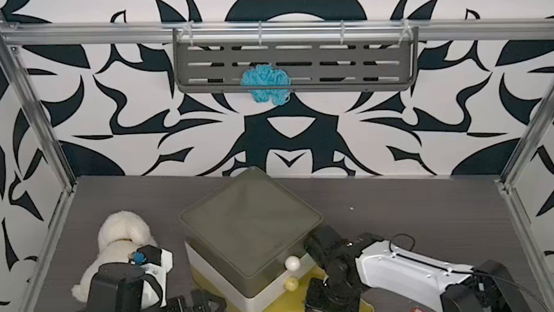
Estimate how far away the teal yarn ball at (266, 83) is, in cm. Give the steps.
Edge pixels: (239, 83), (292, 83)
True span ≈ 10.7 cm
Apparent span = 292 - 239 = 53 px
Focal length ≈ 470 px
Distance = focal length * true span / apparent span = 470 * 10.7 / 53 = 94.9 cm
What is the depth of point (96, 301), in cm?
54.9
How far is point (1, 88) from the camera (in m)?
0.989
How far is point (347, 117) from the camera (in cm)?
113.5
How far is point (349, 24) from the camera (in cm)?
93.4
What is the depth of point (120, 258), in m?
0.940
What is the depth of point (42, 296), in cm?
100.6
